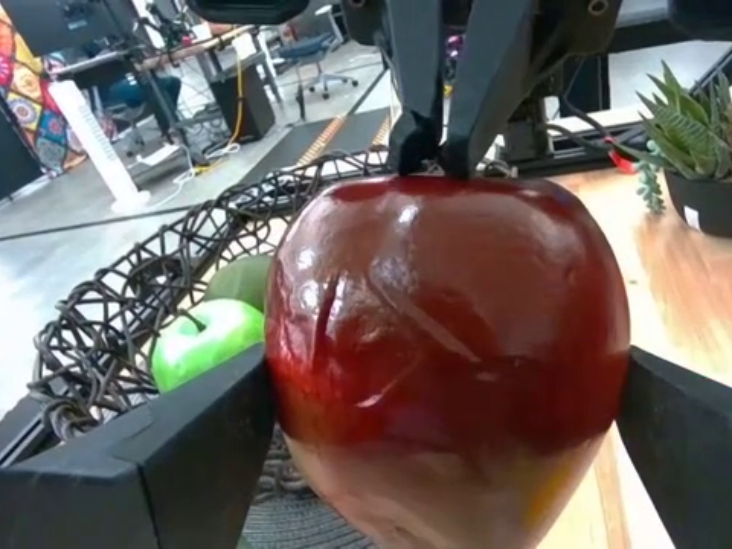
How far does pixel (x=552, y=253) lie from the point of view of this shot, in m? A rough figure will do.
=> Its depth is about 0.08 m.
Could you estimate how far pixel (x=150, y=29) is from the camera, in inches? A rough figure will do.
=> About 144 in from the camera.
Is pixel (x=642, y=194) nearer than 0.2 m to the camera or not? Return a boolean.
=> False
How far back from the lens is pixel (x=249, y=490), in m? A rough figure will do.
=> 0.09 m from the camera.
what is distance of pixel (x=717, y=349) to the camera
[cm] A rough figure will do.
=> That's 28 cm.
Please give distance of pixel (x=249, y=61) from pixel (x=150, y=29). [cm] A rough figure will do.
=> They're about 70 cm apart.
